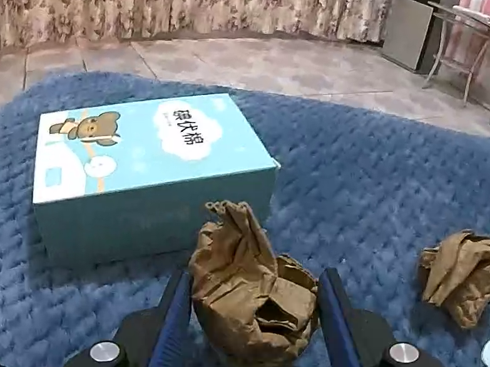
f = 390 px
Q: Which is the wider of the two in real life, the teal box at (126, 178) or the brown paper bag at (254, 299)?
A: The teal box
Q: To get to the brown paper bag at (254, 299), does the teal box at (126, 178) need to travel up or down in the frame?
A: Down
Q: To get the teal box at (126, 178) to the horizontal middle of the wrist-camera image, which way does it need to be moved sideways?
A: Right
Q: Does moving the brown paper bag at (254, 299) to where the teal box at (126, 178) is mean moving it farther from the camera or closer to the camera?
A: Farther
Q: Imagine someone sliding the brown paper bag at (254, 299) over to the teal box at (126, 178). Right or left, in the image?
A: Left
